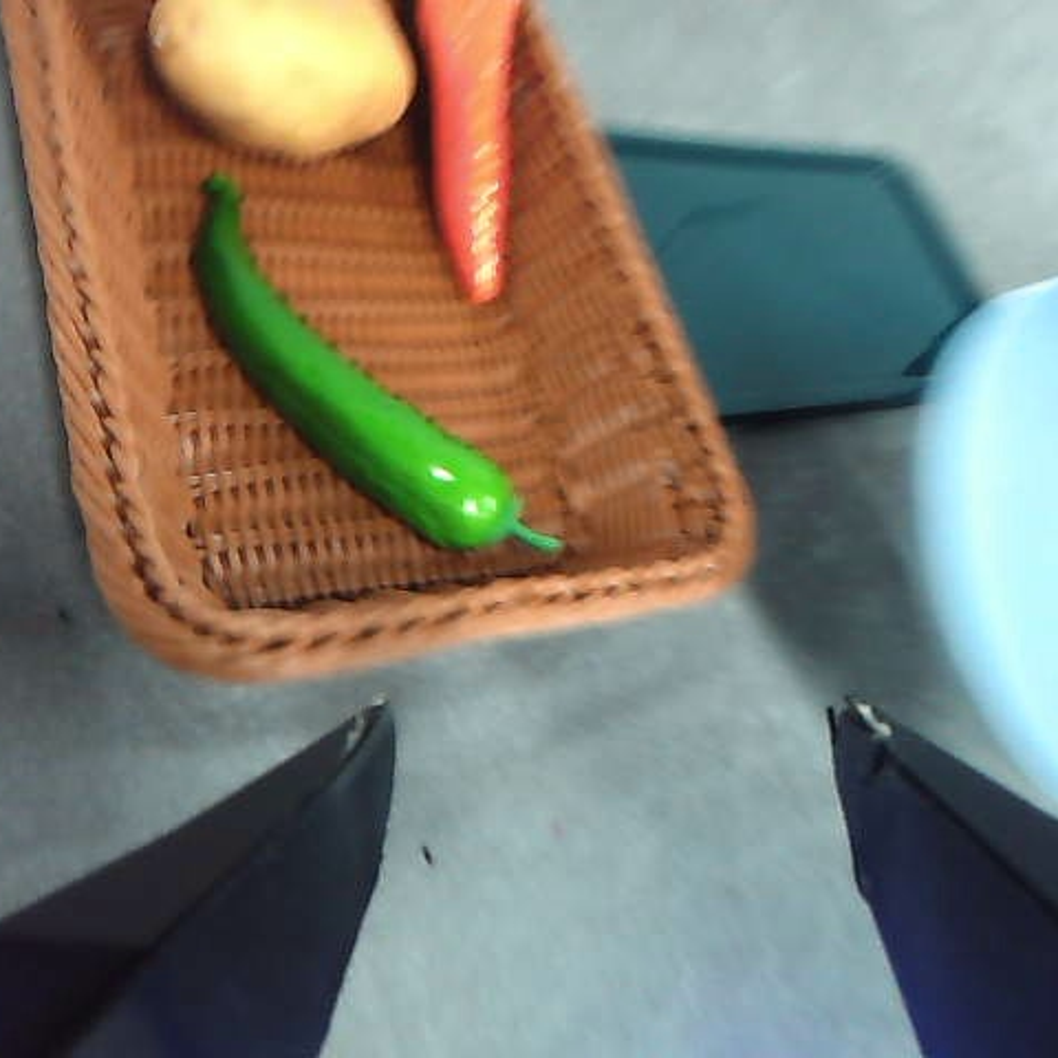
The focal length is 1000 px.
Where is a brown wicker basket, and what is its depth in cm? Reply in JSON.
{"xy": [241, 560], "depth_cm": 29.9}
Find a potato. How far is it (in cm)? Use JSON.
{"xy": [300, 78], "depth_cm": 33.4}
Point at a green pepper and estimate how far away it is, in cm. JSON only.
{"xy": [457, 497], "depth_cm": 30.5}
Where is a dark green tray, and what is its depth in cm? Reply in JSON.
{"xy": [818, 285], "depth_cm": 49.9}
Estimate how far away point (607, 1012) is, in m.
0.300
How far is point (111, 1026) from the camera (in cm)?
7.0
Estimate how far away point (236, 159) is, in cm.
36.3
